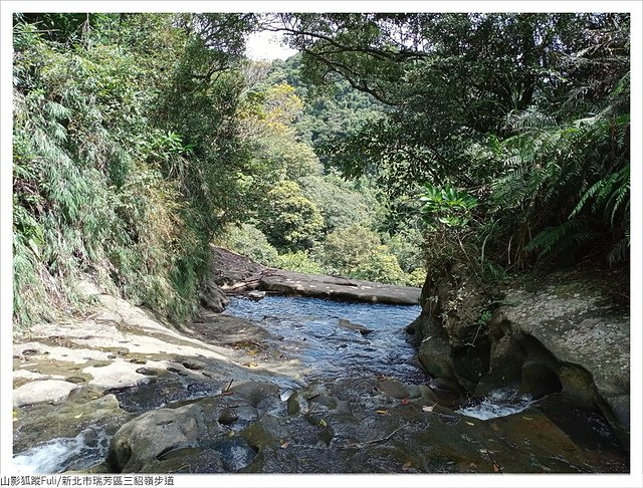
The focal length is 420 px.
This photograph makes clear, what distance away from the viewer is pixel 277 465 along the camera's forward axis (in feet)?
7.02

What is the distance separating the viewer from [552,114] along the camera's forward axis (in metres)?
4.31

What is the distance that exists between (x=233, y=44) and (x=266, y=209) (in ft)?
17.5

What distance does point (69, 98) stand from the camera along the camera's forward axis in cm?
478

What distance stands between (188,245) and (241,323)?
5.47 feet

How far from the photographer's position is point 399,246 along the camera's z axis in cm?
2217

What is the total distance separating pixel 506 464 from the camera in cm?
215

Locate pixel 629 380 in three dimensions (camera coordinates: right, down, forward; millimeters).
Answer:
(1719, 760, 2357)

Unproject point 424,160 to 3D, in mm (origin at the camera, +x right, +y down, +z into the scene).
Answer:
(1413, -1151, 5793)

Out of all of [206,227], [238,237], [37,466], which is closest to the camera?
[37,466]

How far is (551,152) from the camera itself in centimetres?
340

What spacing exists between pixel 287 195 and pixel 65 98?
50.8 ft

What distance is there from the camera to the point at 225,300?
9.75 m

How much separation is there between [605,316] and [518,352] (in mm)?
673

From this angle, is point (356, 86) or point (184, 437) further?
point (356, 86)

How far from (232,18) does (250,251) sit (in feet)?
37.5

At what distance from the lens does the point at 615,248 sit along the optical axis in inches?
111

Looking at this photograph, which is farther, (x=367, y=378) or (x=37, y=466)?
(x=367, y=378)

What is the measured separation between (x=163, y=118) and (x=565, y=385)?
6.99 meters

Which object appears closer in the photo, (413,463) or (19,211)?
(413,463)

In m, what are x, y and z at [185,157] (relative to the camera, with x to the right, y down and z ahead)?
(-2.44, -1.56, 7.56)

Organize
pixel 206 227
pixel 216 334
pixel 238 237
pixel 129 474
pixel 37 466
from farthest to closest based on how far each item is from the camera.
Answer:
1. pixel 238 237
2. pixel 206 227
3. pixel 216 334
4. pixel 37 466
5. pixel 129 474

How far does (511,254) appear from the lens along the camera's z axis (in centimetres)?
414
